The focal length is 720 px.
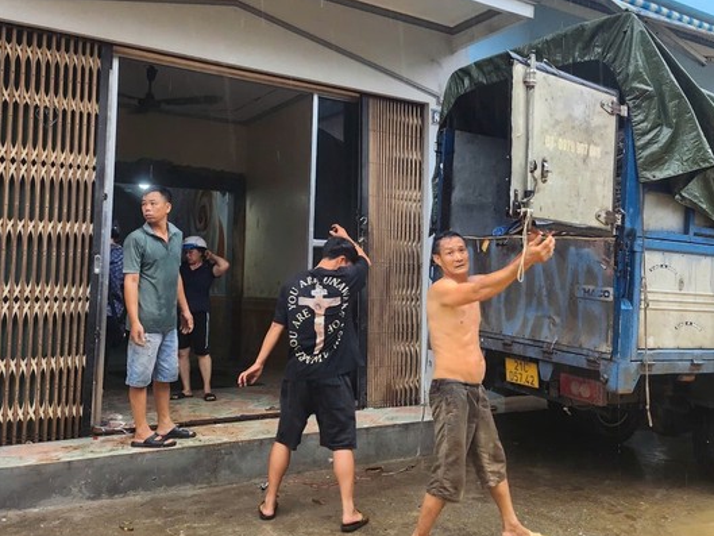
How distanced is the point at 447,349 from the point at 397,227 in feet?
9.69

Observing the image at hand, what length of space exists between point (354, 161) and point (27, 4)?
2.88 m

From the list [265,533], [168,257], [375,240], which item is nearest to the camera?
[265,533]

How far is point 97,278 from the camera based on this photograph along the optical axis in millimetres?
5335

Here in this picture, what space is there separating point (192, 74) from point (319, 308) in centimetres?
473

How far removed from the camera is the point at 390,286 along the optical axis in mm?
6639

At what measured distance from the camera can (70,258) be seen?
523 cm

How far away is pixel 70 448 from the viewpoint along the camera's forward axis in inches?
196

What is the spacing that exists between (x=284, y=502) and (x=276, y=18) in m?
3.75

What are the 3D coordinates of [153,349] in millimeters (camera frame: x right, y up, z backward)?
(-1349, -533, -5024)

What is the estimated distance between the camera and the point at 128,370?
504cm

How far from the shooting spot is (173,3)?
551 cm

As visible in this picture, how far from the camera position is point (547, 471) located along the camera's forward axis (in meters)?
5.54

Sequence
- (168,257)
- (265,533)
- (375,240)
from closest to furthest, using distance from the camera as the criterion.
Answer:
(265,533), (168,257), (375,240)

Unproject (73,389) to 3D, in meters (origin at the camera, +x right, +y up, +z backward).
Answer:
(-1.95, -0.83, -5.29)

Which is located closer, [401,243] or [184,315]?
[184,315]

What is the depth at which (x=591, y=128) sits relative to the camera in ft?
14.2

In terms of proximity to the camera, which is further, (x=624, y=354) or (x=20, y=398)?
(x=20, y=398)

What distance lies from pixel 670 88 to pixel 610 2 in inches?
130

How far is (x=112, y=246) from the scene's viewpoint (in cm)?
675

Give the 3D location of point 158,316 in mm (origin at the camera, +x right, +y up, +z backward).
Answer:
(-1319, -318, -5027)

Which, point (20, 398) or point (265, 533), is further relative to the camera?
point (20, 398)

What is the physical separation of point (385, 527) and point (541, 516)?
1006 millimetres
